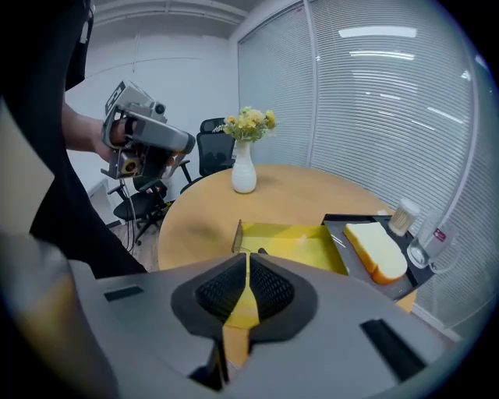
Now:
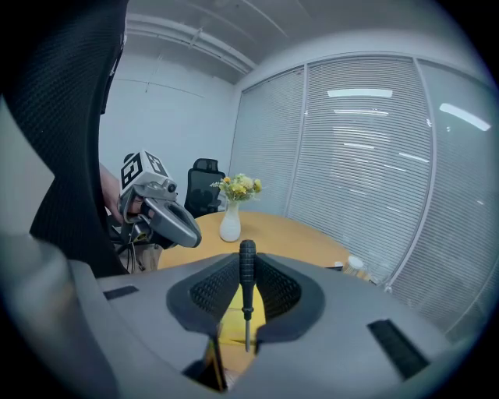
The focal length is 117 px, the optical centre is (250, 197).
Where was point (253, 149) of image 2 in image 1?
[262, 99]
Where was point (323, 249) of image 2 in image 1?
[357, 199]
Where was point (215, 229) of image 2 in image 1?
[226, 181]
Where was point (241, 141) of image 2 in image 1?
[247, 94]
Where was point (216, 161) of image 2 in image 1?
[223, 120]
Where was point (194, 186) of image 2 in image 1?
[205, 150]
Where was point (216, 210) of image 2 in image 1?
[229, 167]
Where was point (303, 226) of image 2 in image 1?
[330, 176]
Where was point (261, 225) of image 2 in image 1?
[281, 176]
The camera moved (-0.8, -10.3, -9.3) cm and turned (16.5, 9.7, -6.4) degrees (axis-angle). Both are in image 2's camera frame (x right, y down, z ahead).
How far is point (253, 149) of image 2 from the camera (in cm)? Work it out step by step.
In image 1: (262, 99)
Lens distortion: too large to triangulate
Depth ≈ 145.5 cm
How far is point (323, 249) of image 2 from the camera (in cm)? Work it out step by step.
In image 1: (357, 199)
Lens distortion: too large to triangulate
Depth ≈ 57.7 cm
